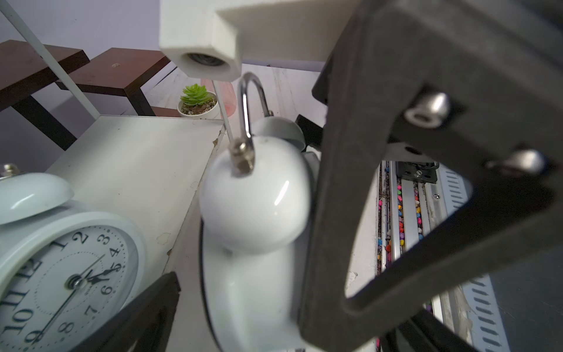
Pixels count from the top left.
- For this photo, is the surface at (98, 286) or the surface at (415, 238) closer to the camera?
- the surface at (98, 286)
- For this photo, is the surface at (476, 299) or the surface at (130, 228) closer to the camera?
- the surface at (130, 228)
- For this photo, is the surface at (106, 85) or the surface at (166, 188) closer to the camera?
- the surface at (166, 188)
- What's the spatial distance between the surface at (166, 188) and the surface at (98, 286)?
- approximately 10.1 cm
